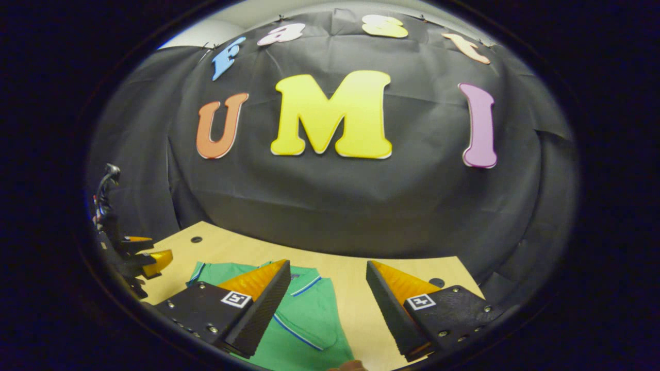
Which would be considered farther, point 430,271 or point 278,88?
point 278,88

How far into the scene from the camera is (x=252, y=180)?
1.648ft

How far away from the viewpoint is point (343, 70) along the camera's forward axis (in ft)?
1.271

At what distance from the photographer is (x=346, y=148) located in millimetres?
430

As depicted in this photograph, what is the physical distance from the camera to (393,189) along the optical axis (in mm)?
422

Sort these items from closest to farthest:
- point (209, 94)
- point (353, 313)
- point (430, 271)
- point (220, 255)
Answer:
point (353, 313) < point (430, 271) < point (220, 255) < point (209, 94)

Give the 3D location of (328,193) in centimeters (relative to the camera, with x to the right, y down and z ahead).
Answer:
(-0.9, 1.2, 46.0)

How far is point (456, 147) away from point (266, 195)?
1.955ft

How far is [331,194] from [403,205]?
20.5cm

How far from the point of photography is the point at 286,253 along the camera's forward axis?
487 millimetres

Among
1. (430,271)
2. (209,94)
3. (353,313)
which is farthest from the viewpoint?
(209,94)

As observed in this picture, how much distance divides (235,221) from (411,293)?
2.107 ft

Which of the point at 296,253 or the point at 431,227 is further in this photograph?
the point at 296,253

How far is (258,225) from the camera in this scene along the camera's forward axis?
0.540 metres

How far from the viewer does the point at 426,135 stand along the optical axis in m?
0.375

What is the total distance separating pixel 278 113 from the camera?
1.477 feet

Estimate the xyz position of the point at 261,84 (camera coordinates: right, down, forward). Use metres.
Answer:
(-0.250, -0.426, 0.438)

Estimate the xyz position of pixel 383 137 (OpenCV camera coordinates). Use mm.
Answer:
(139, -158, 405)

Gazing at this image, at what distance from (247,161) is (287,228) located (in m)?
0.285

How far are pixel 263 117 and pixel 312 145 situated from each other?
0.212m

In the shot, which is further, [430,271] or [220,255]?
[220,255]

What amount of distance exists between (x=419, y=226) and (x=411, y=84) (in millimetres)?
491

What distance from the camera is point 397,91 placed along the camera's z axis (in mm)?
370
